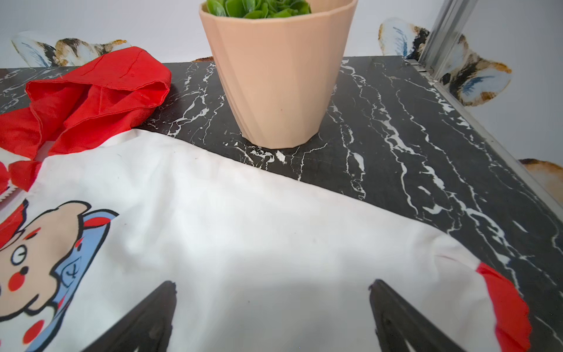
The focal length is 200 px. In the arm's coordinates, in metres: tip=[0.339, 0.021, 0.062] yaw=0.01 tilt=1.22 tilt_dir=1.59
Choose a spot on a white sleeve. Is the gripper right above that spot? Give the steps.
White sleeve: at (274, 232)
Going straight down, the gripper lands at: (277, 313)
Error right in the picture ≈ -0.002 m
Error up in the picture ≈ 0.052 m
Picture right, in the arm's axes = (cos(yaw), sin(yaw)) = (cos(0.01), sin(0.01)) = (1.000, 0.010)
Picture up, in the arm's axes = (-sin(yaw), cos(yaw)) = (-0.010, 1.000)
Move = error right × picture right + error up × picture up = -0.002 × (1.000, 0.010) + 0.052 × (-0.010, 1.000) = (-0.003, 0.052) m
Goal = tip + move = (0.339, 0.021) + (-0.003, 0.052) = (0.336, 0.073) m
Length of the move = √((-0.003)² + 0.052²) = 0.052 m
Lined up (within 0.02 m)? 0.052 ≥ 0.02, so no
